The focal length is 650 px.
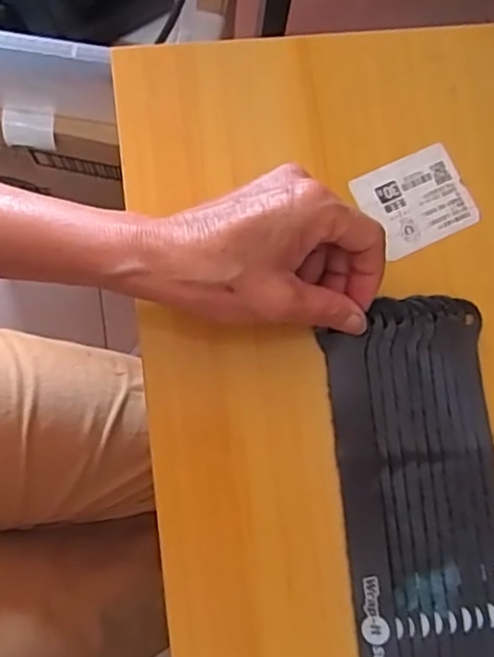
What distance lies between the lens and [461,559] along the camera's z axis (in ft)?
1.03

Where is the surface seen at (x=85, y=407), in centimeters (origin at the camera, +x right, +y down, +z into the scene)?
(-10.8, 5.3, 43.3)

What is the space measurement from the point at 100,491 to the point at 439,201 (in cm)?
29.2

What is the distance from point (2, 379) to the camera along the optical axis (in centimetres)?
42.5

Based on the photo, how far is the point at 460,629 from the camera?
307 mm

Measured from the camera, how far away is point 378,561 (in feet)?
1.02

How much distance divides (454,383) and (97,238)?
0.19 m

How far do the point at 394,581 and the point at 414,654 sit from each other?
0.03 metres

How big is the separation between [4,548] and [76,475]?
0.09m

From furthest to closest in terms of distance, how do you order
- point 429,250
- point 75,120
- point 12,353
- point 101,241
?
1. point 75,120
2. point 12,353
3. point 429,250
4. point 101,241

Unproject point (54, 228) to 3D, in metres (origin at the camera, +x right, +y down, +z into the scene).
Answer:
(-0.081, -0.042, 0.275)

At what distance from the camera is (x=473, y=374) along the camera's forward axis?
33.0cm

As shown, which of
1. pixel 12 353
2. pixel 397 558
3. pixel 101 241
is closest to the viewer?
pixel 101 241

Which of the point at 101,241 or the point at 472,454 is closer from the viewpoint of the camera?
the point at 101,241

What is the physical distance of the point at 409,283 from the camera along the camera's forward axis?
1.098 ft

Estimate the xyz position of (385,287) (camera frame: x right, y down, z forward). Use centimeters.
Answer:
(7.2, -2.1, 33.3)

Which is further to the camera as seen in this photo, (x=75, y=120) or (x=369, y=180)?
(x=75, y=120)

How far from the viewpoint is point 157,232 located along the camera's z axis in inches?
11.06

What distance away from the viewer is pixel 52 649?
0.44 metres

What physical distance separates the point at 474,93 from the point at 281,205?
16.3cm

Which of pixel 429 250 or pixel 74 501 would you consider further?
pixel 74 501

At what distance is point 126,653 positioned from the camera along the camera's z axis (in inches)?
18.81

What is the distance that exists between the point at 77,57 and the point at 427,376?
0.998ft
